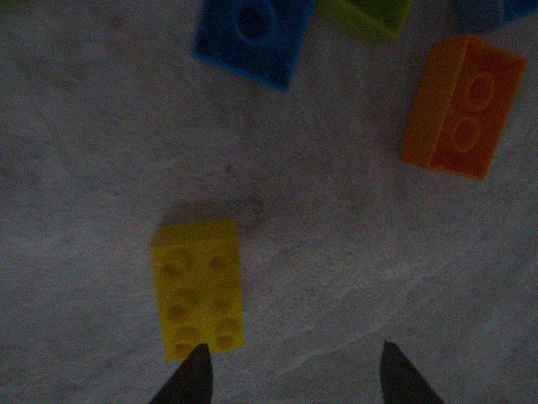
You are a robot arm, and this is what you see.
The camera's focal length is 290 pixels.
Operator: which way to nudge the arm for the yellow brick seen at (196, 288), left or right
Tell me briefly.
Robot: Hmm, left.
